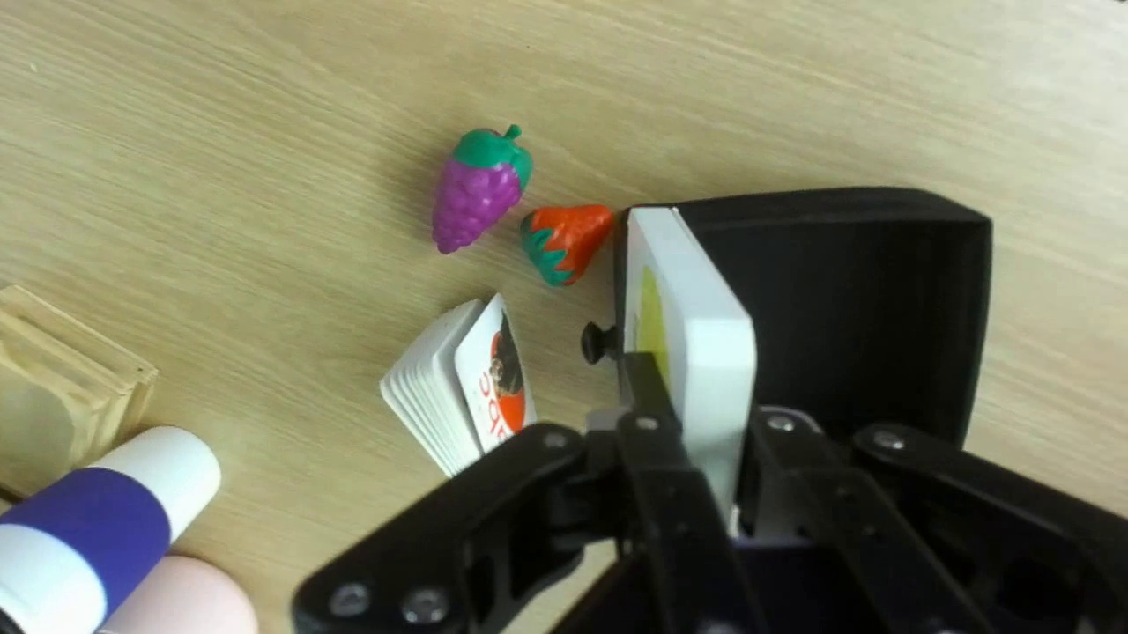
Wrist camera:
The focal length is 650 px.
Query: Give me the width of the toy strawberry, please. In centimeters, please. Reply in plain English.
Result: That'd be about 4.4 centimetres.
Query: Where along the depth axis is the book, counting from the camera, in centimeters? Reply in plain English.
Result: Looks like 14.8 centimetres.
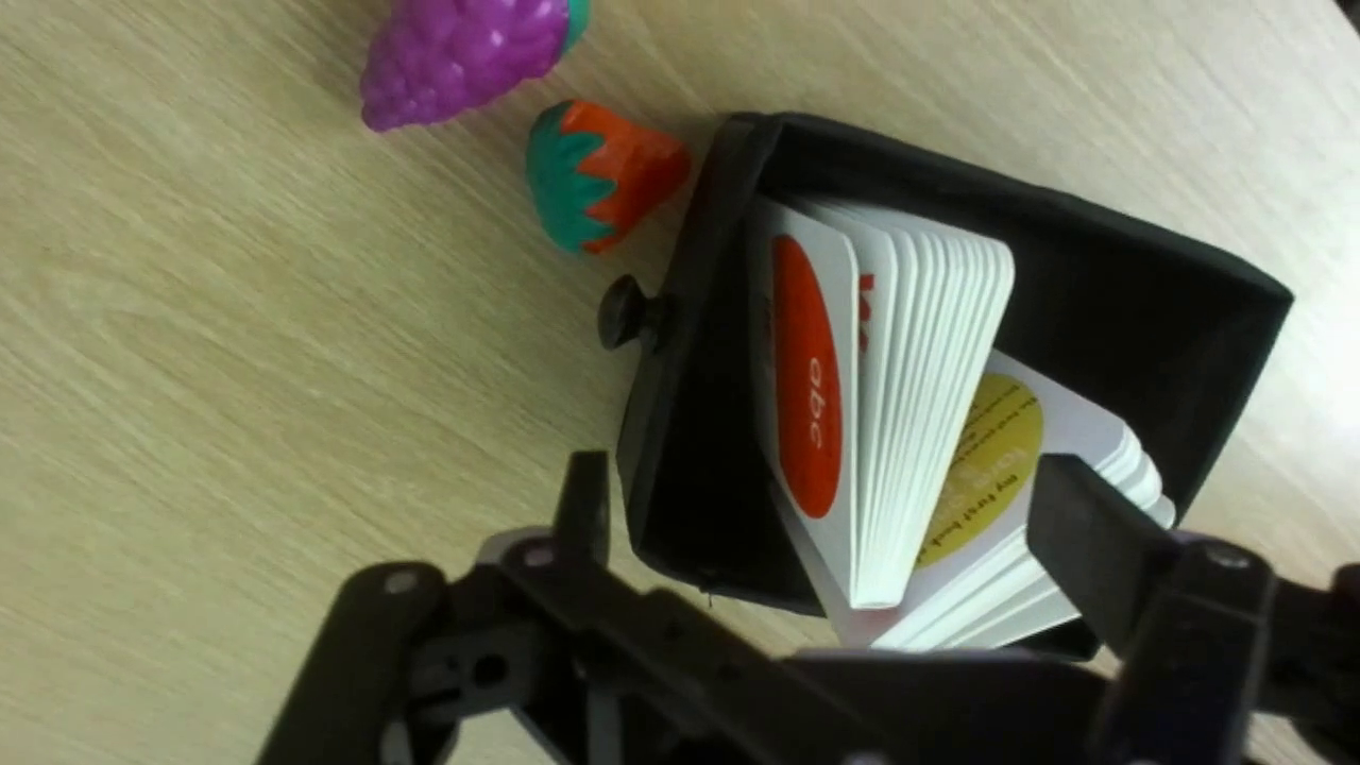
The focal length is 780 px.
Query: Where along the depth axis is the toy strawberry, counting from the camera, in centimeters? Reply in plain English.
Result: Looks like 22.5 centimetres.
